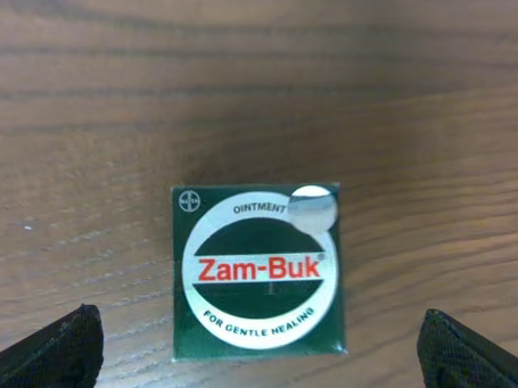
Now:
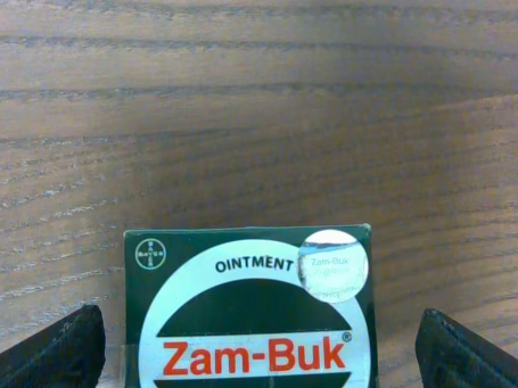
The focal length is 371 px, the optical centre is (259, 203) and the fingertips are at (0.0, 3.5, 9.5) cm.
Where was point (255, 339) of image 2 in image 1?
[260, 257]
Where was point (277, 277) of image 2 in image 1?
[274, 216]
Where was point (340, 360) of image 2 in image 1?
[317, 271]
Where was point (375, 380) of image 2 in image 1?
[340, 285]
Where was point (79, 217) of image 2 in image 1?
[131, 182]
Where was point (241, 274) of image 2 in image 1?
[251, 214]
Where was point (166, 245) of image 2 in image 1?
[200, 195]
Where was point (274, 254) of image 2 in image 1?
[273, 201]
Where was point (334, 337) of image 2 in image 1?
[312, 256]
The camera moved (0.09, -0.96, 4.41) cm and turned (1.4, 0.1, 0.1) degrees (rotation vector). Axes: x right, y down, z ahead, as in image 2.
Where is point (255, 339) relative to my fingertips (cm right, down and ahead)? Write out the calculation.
Same point in image 1: (260, 257)
Lens distortion: small
Corrected for the turn = (260, 257) rotated by (-1.4, -0.1, -0.1) degrees = (259, 266)
Disparity in y = 266 - 339 = -73 px
Pixels from centre = 266 - 203 = 63 px
Depth = (focal length × move down - pixels from centre × move ahead) / disparity = (371 × (-0.96) - 63 × 4.41) / (-73) = (-356.16 - 277.83) / (-73) = -633.99 / (-73) = 8.7 cm
Right of the camera = (x - centre x) × depth / focal length = (255 - 259) × 8.7 / 371 = -0.1 cm
Down from the camera = (y - centre y) × depth / focal length = (339 - 203) × 8.7 / 371 = 3.2 cm
Offset = (right, down, depth) - fingertips = (-0.1, 3.2, 8.7) - (0.0, 3.5, 9.5) = (-0.1, -0.3, -0.8) cm
Would closing now pinch that exact spot? yes
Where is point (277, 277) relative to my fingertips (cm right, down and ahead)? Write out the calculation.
Same point in image 1: (274, 216)
Lens distortion: small
Corrected for the turn = (274, 216) rotated by (-1.4, -0.1, -0.1) degrees = (273, 225)
Disparity in y = 225 - 277 = -52 px
Pixels from centre = 225 - 203 = 22 px
Depth = (focal length × move down - pixels from centre × move ahead) / disparity = (371 × (-0.96) - 22 × 4.41) / (-52) = (-356.16 - 97.02) / (-52) = -453.18 / (-52) = 8.7 cm
Right of the camera = (x - centre x) × depth / focal length = (277 - 259) × 8.7 / 371 = 0.4 cm
Down from the camera = (y - centre y) × depth / focal length = (277 - 203) × 8.7 / 371 = 1.7 cm
Offset = (right, down, depth) - fingertips = (0.4, 1.7, 8.7) - (0.0, 3.5, 9.5) = (0.4, -1.8, -0.8) cm
Would closing now pinch that exact spot? no
